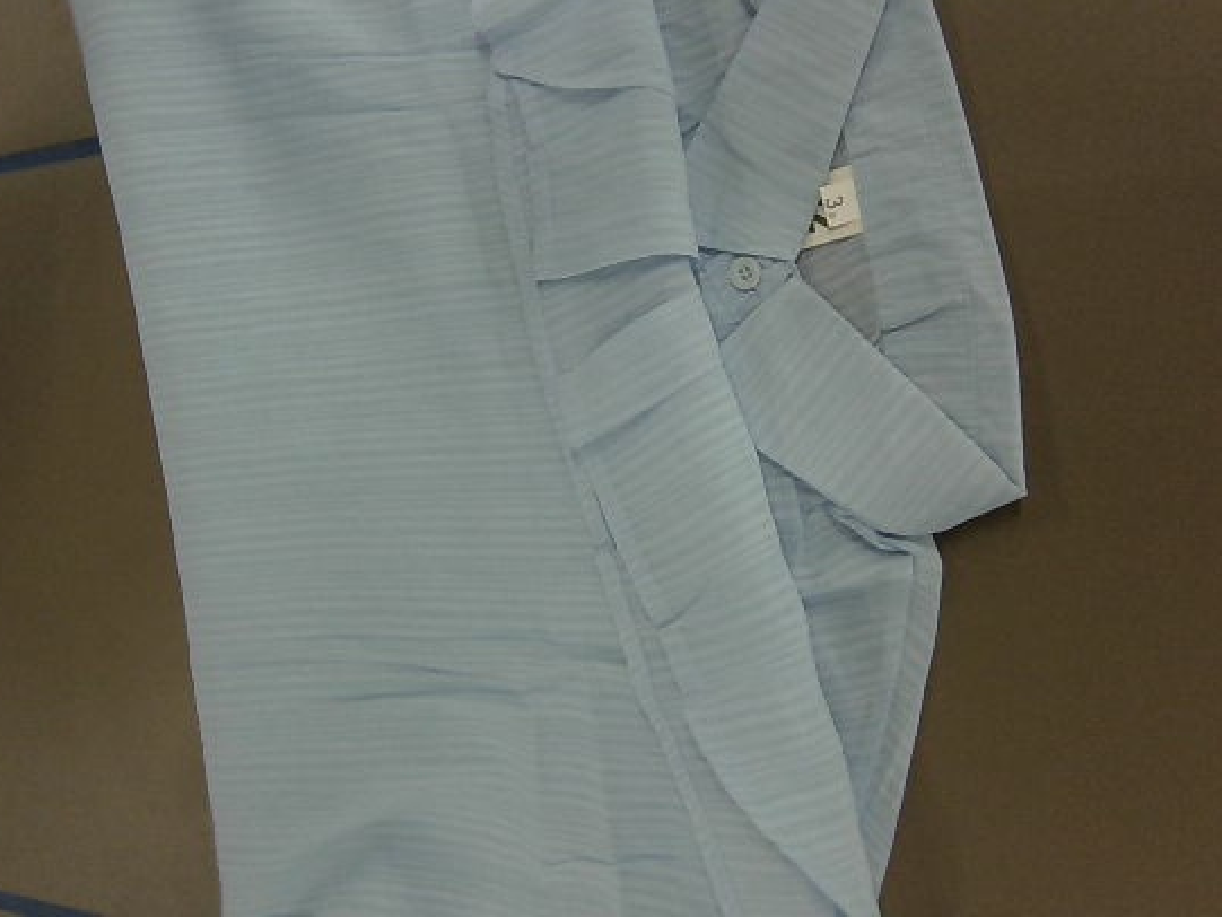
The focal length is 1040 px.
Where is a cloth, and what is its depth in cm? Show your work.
Pixel: (556, 516)
Endpoints: (156, 430), (1001, 281)
Span in pixels = √((1001 − 156)² + (430 − 281)²) = 858 px
Real span ≈ 33.9 cm
Distance = focal length × real span / span in pixels = 1040 × 33.9 / 858 = 41.1 cm
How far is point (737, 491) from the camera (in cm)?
35.9
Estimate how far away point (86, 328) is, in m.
0.534
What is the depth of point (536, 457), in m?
0.403
